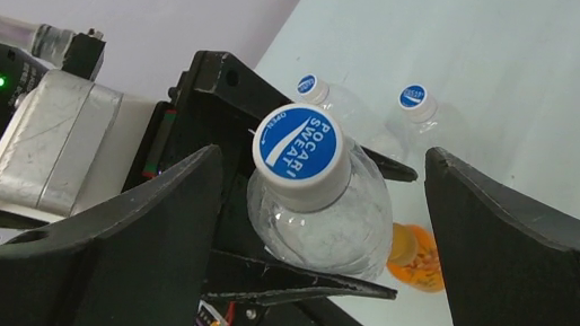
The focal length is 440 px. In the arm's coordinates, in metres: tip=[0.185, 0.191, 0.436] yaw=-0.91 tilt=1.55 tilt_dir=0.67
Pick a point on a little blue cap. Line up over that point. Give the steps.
Little blue cap: pixel (301, 158)
Where the gripper would land: (321, 157)
Gap right in the image: about 0.001 m
Gap up in the image: about -0.007 m
Image right, in the arm's axes = (cos(yaw), sin(yaw)) = (cos(-0.91), sin(-0.91)) = (0.614, -0.790)
Image up, in the arm's axes = (-sin(yaw), cos(yaw)) = (0.790, 0.614)
Move = gap right * image right + gap up * image up = 0.001 * (0.614, -0.790) + (-0.007) * (0.790, 0.614) = (-0.005, -0.005) m
Target = tip + move = (0.185, 0.191) + (-0.005, -0.005) = (0.180, 0.186) m
Distance to move = sqrt((-0.005)^2 + (-0.005)^2) = 0.007 m
Lined up to begin with (within 0.02 m)? 0.007 < 0.02, so yes
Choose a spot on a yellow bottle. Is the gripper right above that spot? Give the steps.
Yellow bottle: pixel (414, 263)
Where the gripper would land: (321, 157)
Gap right in the image: about -0.099 m (as if seen from straight overhead; perspective puts the point's pixel right of the landing spot)
Gap up in the image: about 0.075 m (as if seen from straight overhead; perspective puts the point's pixel below the landing spot)
Image right, in the arm's axes = (cos(yaw), sin(yaw)) = (cos(-0.91), sin(-0.91)) = (0.614, -0.790)
Image up, in the arm's axes = (-sin(yaw), cos(yaw)) = (0.790, 0.614)
Move = gap right * image right + gap up * image up = -0.099 * (0.614, -0.790) + 0.075 * (0.790, 0.614) = (-0.002, 0.124) m
Target = tip + move = (0.185, 0.191) + (-0.002, 0.124) = (0.183, 0.315) m
Distance to move = sqrt((-0.002)^2 + 0.124^2) = 0.124 m
Lined up (within 0.02 m)? 0.124 >= 0.02, so no
